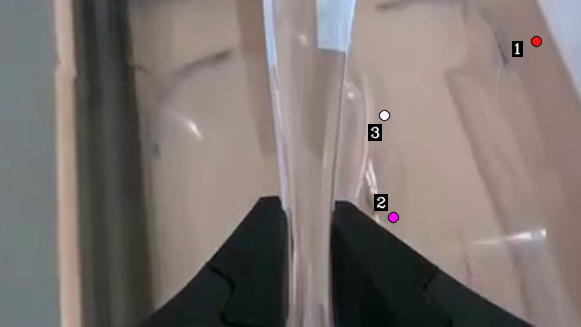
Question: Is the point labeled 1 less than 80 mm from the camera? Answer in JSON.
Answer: {"result": false}

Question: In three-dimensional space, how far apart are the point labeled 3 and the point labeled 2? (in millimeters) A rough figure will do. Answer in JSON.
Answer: {"result_mm": 37}

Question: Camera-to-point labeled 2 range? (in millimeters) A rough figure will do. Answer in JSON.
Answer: {"result_mm": 190}

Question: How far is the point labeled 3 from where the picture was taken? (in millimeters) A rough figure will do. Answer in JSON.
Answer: {"result_mm": 200}

